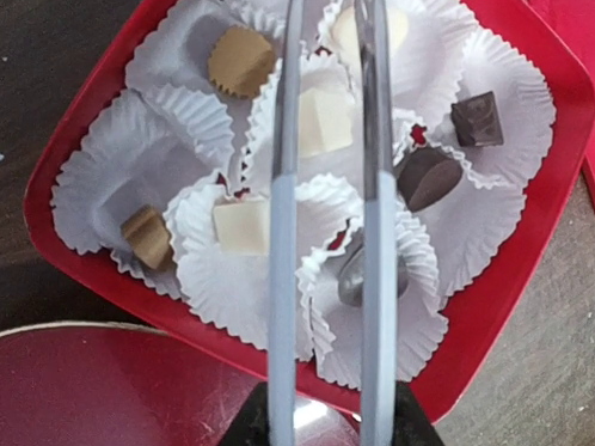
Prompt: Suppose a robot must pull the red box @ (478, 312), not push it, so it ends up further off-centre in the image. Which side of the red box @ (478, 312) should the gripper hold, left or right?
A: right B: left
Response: A

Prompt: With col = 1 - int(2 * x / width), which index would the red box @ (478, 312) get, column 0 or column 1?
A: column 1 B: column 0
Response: B

